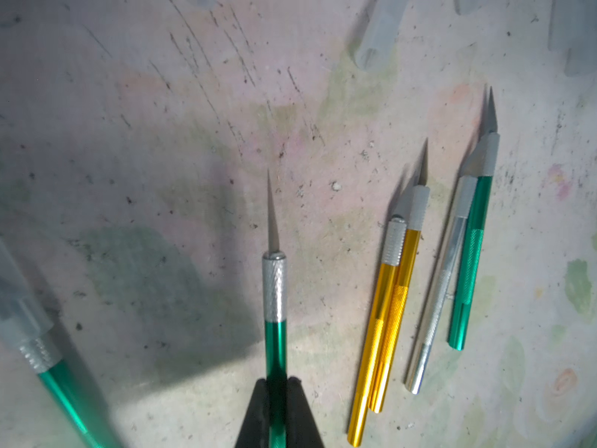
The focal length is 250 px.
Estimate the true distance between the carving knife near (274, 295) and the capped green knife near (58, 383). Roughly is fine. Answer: approx. 8 cm
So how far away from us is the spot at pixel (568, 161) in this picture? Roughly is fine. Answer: approx. 17 cm
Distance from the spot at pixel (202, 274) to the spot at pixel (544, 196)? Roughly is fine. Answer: approx. 21 cm
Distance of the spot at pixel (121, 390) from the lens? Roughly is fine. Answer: approx. 9 cm
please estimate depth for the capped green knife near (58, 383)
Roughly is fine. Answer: approx. 8 cm
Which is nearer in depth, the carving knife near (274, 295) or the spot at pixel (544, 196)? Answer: the carving knife near (274, 295)
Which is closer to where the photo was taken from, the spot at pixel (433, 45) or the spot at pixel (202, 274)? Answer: the spot at pixel (202, 274)
